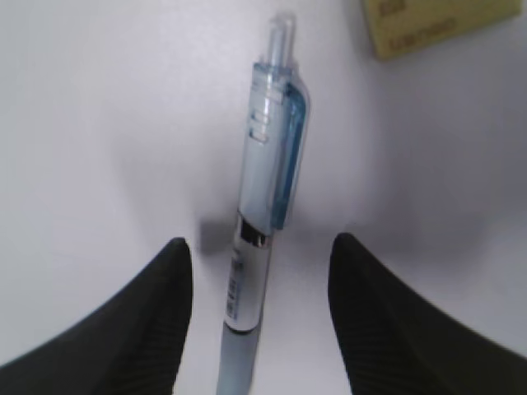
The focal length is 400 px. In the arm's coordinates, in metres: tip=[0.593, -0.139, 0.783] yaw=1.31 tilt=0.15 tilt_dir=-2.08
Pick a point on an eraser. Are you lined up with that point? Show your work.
Eraser: at (405, 26)
Spot straight below the gripper: (261, 267)
Error right in the picture ≈ 0.034 m
Error up in the picture ≈ 0.067 m
Picture right, in the arm's axes = (cos(yaw), sin(yaw)) = (cos(1.31), sin(1.31)) = (0.258, 0.966)
Picture up, in the arm's axes = (-sin(yaw), cos(yaw)) = (-0.966, 0.258)
Move = error right × picture right + error up × picture up = 0.034 × (0.258, 0.966) + 0.067 × (-0.966, 0.258) = (-0.056, 0.050) m
Goal = tip + move = (0.593, -0.139) + (-0.056, 0.050) = (0.537, -0.089) m
Length of the move = √((-0.056)² + 0.050²) = 0.075 m
Lined up (within 0.02 m)? 0.075 ≥ 0.02, so no
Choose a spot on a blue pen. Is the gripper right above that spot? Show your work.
Blue pen: at (278, 104)
Spot straight below the gripper: (261, 267)
Error right in the picture ≈ 0.005 m
Error up in the picture ≈ 0.049 m
Picture right, in the arm's axes = (cos(yaw), sin(yaw)) = (cos(1.31), sin(1.31)) = (0.258, 0.966)
Picture up, in the arm's axes = (-sin(yaw), cos(yaw)) = (-0.966, 0.258)
Move = error right × picture right + error up × picture up = 0.005 × (0.258, 0.966) + 0.049 × (-0.966, 0.258) = (-0.046, 0.017) m
Goal = tip + move = (0.593, -0.139) + (-0.046, 0.017) = (0.547, -0.122) m
Length of the move = √((-0.046)² + 0.017²) = 0.049 m
Lined up (within 0.02 m)? 0.049 ≥ 0.02, so no
